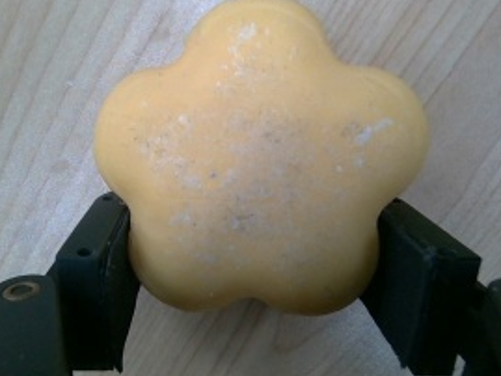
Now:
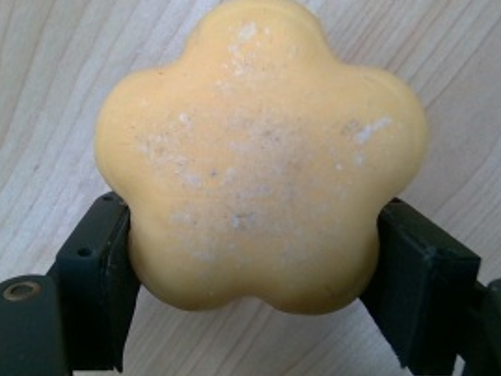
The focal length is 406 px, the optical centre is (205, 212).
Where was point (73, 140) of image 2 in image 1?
[4, 184]
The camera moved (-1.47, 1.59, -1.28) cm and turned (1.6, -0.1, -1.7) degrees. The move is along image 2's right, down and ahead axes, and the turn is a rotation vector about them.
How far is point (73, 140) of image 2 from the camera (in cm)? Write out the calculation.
In image 1: (4, 184)
Lens distortion: small
With the camera's turn undone = (4, 184) rotated by (-1.6, 0.1, 1.7) degrees = (6, 189)
Disparity in x = 6 - 73 = -67 px
Pixels from centre = 6 - 205 = -199 px
Depth = (focal length * move right - pixels from centre * move ahead) / disparity = (406 * (-1.47) - (-199) * (-1.28)) / (-67) = (-596.82 - 254.72) / (-67) = -851.54 / (-67) = 12.7 cm
